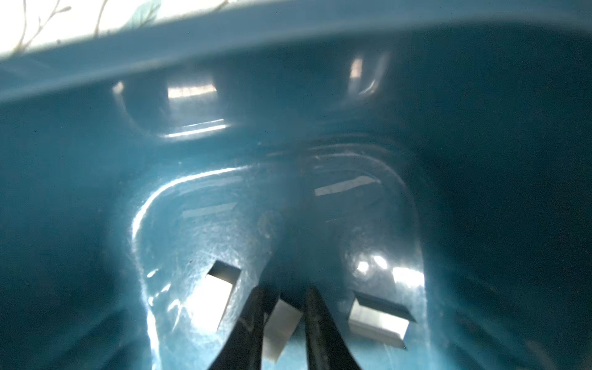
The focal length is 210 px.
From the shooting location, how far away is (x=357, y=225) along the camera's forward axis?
0.09 m

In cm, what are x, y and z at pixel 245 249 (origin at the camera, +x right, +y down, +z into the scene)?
(-1.7, 2.9, 9.2)

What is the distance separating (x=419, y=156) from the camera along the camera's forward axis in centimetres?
8.2

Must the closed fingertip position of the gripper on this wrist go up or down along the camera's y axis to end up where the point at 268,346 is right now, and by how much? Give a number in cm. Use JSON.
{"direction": "down", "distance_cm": 1.9}

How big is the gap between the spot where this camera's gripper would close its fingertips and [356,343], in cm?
3.9

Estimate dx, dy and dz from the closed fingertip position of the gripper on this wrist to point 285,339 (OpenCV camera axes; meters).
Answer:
(0.001, 0.016, -0.002)

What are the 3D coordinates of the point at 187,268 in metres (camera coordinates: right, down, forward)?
(-0.044, 0.037, 0.094)

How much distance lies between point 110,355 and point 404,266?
0.403 ft

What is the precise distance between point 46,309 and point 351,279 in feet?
0.34

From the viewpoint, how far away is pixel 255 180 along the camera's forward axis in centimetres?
8.8

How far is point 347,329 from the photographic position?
95 millimetres

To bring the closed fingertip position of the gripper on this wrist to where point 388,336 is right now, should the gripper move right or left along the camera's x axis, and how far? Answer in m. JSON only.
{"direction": "right", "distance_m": 0.048}

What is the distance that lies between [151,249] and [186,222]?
0.066ft

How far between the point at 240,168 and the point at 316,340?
0.06 m

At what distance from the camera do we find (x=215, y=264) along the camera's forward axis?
0.09 m

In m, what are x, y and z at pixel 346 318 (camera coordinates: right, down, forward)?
(0.028, 0.059, 0.094)

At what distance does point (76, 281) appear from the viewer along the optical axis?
0.07 meters

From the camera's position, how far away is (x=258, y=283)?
0.09 m

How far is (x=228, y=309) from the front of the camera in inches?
3.73

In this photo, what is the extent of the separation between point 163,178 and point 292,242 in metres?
0.06

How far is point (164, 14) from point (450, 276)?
16.1 cm

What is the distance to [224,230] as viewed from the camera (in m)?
0.09
